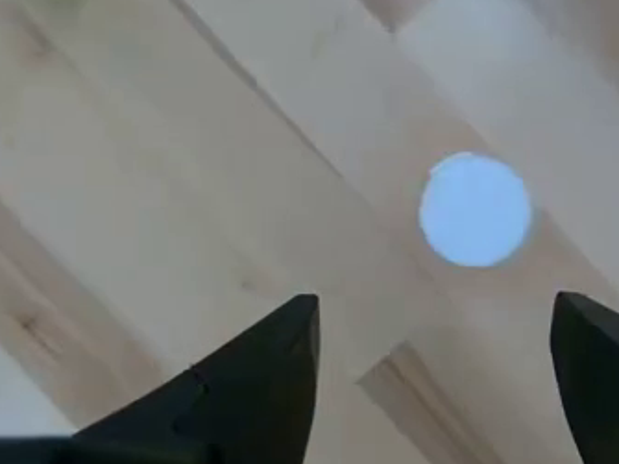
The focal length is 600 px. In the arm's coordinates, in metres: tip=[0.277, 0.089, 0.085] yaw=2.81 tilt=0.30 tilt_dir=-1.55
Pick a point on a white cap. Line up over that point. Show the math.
White cap: pixel (475, 202)
Going straight down, the gripper lands at: (445, 251)
Gap right in the picture ≈ 0.007 m
Gap up in the picture ≈ 0.019 m
Picture right, in the arm's axes = (cos(yaw), sin(yaw)) = (cos(2.81), sin(2.81)) = (-0.946, 0.326)
Picture up, in the arm's axes = (-sin(yaw), cos(yaw)) = (-0.326, -0.946)
Move = gap right × picture right + gap up × picture up = 0.007 × (-0.946, 0.326) + 0.019 × (-0.326, -0.946) = (-0.013, -0.016) m
Goal = tip + move = (0.277, 0.089) + (-0.013, -0.016) = (0.264, 0.073) m
Length of the move = √((-0.013)² + (-0.016)²) = 0.021 m
Lined up to begin with (within 0.02 m)? 0.021 ≥ 0.02, so no
